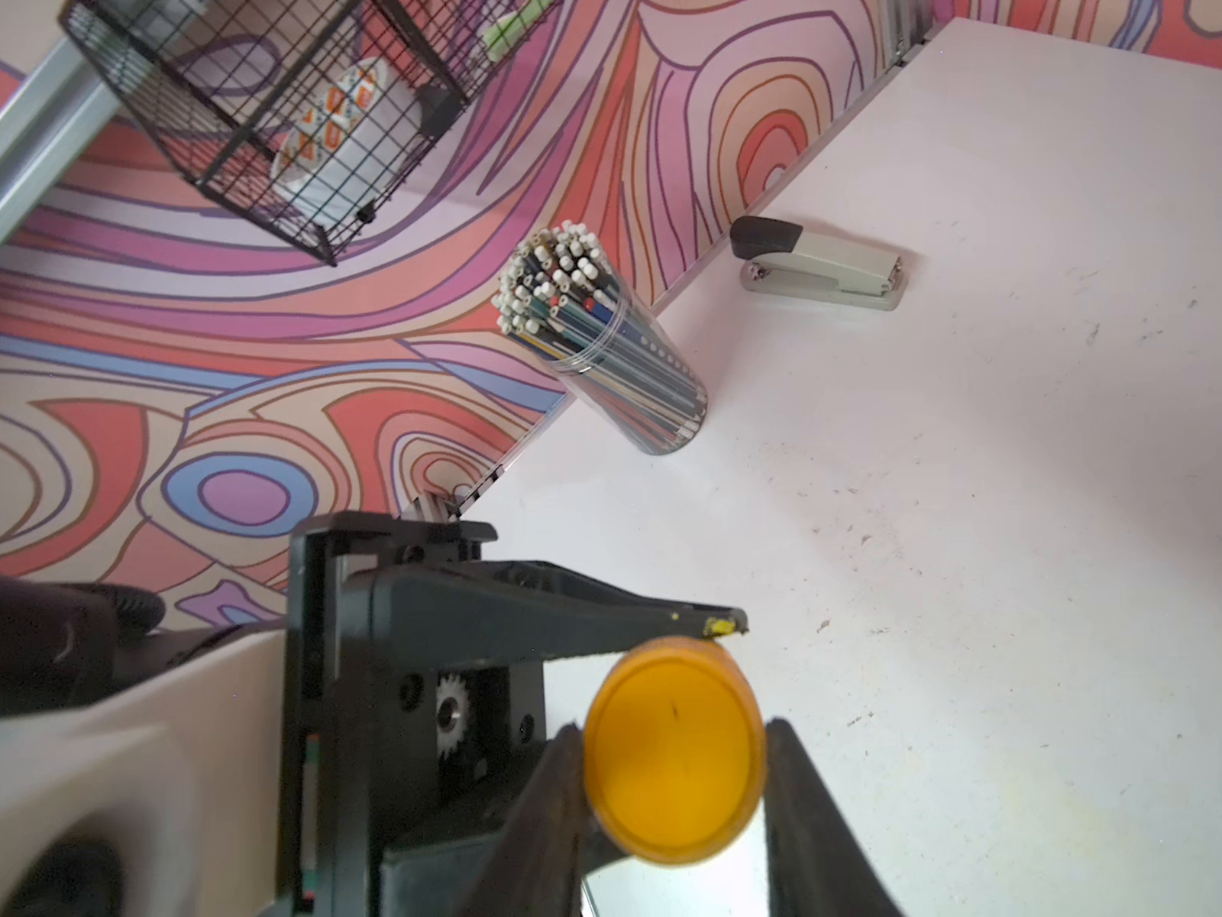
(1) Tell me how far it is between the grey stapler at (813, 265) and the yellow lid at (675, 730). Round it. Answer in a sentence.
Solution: The distance from the grey stapler at (813, 265) to the yellow lid at (675, 730) is 0.41 metres.
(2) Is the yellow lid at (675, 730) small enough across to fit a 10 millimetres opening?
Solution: No.
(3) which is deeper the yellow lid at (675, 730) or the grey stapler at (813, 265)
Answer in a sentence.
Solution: Of the yellow lid at (675, 730) and the grey stapler at (813, 265), the one farther from the camera is the grey stapler.
